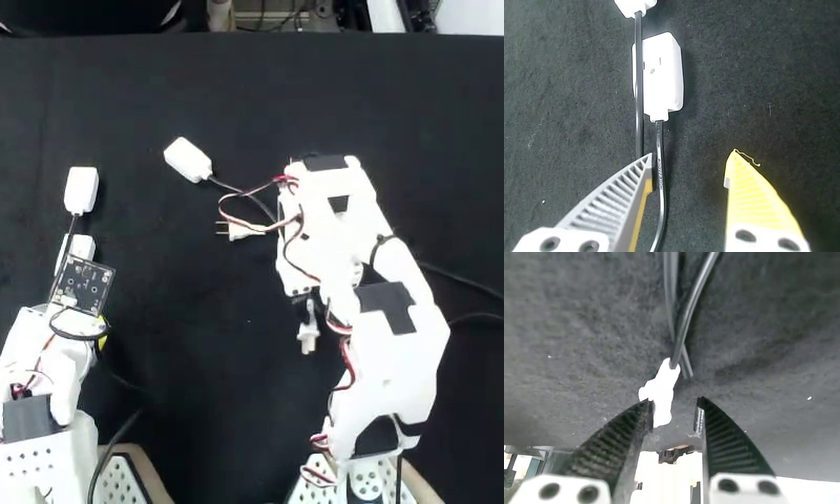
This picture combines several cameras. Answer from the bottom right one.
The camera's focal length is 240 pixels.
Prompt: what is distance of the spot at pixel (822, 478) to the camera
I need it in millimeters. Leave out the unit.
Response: 279

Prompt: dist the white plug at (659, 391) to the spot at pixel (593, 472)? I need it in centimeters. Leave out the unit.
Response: 5.4

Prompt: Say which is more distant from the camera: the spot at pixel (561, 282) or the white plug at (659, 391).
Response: white plug at (659, 391)

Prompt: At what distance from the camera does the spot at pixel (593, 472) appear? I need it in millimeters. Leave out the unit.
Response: 82

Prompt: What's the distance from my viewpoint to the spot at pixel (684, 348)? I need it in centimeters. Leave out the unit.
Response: 10.7

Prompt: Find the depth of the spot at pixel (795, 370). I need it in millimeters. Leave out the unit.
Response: 118

